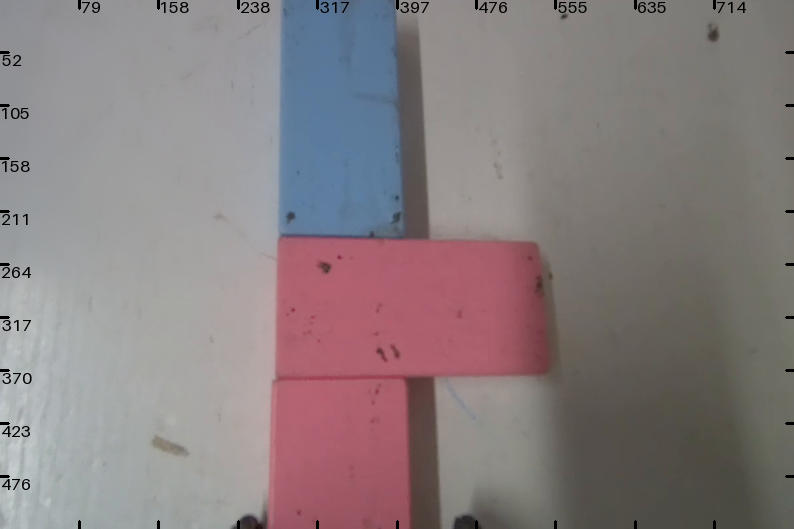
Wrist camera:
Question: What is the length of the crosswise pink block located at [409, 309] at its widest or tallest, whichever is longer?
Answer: About 5.9 centimetres.

